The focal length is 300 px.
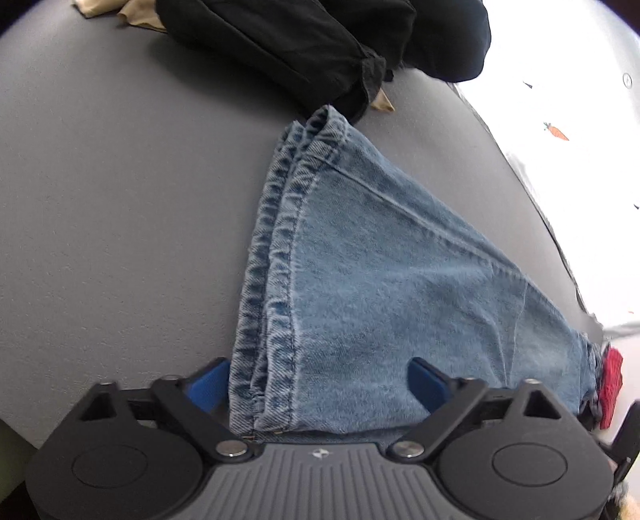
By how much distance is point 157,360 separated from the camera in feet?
0.44

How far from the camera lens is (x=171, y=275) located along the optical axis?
0.482 ft

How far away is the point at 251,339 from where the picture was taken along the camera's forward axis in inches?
5.39

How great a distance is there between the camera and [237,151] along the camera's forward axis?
0.19 m

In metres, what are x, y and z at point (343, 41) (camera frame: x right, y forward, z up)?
(0.019, 0.174, 0.198)

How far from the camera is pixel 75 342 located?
110 mm

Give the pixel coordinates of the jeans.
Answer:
(380, 280)

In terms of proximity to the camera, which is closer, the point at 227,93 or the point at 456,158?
the point at 227,93

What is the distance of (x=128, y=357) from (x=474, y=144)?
0.60m

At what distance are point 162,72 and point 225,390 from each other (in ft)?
0.77

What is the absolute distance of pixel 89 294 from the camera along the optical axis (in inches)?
4.71

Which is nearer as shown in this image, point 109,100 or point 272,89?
point 109,100

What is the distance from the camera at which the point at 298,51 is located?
16.9cm

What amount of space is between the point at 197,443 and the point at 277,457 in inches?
0.82

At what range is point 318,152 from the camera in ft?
0.57

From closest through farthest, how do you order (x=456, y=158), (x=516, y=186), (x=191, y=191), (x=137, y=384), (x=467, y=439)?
(x=467, y=439) < (x=137, y=384) < (x=191, y=191) < (x=456, y=158) < (x=516, y=186)

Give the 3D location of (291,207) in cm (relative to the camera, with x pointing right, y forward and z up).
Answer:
(-1.6, 16.5, 4.8)

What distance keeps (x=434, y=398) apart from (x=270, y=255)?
0.10 meters
